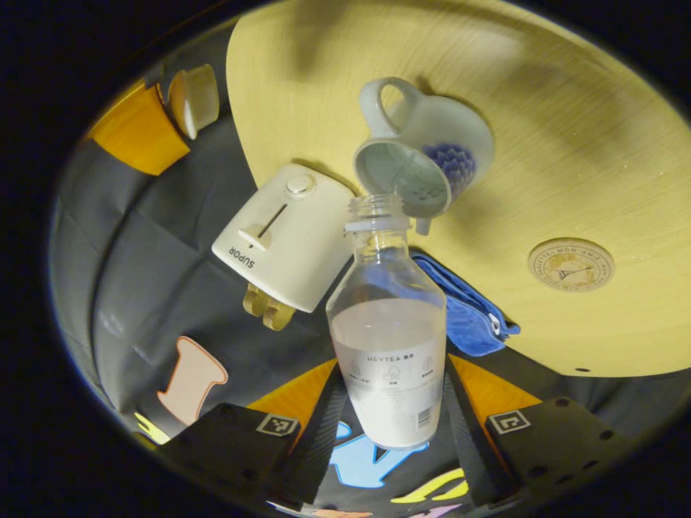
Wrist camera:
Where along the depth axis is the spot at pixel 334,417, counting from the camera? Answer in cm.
8.9 centimetres
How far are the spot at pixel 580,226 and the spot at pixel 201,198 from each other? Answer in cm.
62.5 centimetres
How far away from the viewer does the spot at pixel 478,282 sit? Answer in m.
0.313 metres
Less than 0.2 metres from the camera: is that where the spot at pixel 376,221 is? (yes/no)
yes
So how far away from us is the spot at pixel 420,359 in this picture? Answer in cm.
9.2 centimetres
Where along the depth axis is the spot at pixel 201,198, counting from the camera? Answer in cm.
42.5 centimetres
